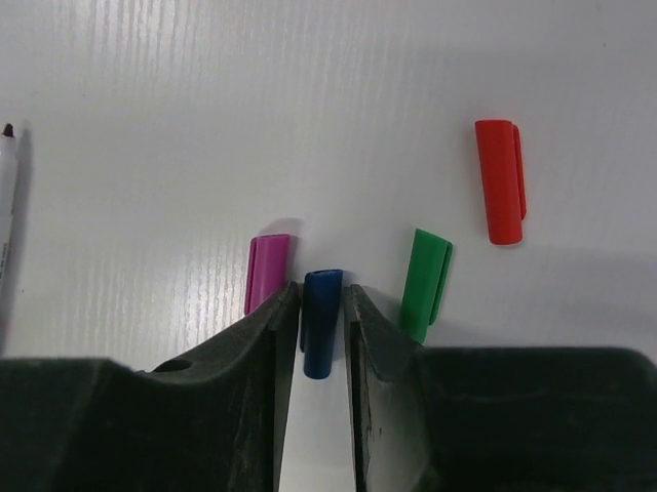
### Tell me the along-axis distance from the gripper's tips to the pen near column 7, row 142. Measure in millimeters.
36 mm

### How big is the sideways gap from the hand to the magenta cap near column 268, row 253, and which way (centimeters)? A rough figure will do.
2 cm to the left

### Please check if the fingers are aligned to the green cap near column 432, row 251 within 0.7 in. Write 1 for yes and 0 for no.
0

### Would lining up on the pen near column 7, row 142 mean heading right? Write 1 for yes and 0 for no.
0

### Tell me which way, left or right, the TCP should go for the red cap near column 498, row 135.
right

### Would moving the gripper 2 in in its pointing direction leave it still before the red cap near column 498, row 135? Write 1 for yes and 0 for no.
0

